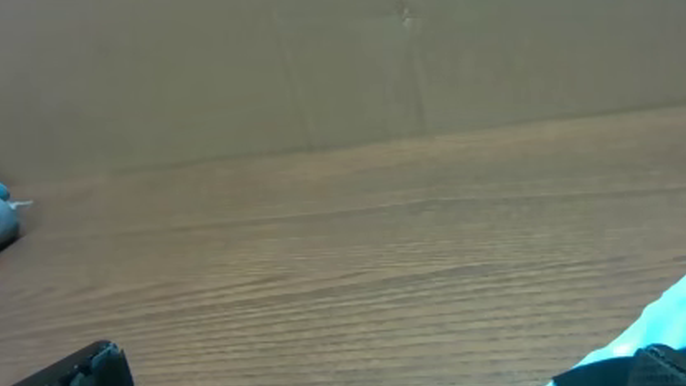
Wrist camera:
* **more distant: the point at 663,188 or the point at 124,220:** the point at 124,220
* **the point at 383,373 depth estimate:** 33cm
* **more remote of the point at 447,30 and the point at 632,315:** the point at 447,30
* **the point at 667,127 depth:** 51cm
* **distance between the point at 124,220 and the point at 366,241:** 31cm
